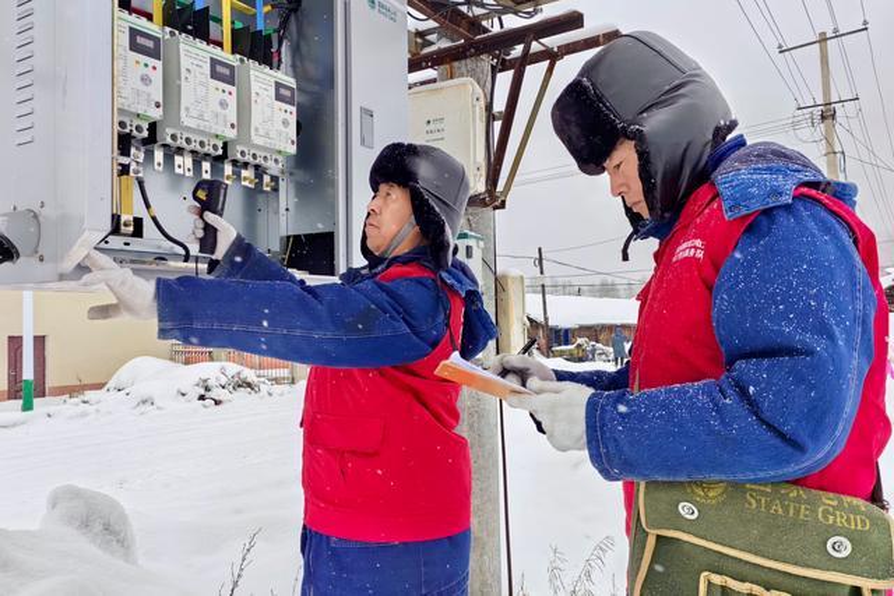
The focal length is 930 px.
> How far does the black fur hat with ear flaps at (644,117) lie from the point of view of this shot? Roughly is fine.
Approx. 1.7 meters.
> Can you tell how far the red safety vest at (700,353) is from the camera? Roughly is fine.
Approx. 1.5 meters.
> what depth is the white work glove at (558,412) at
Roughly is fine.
Approx. 1.6 meters.
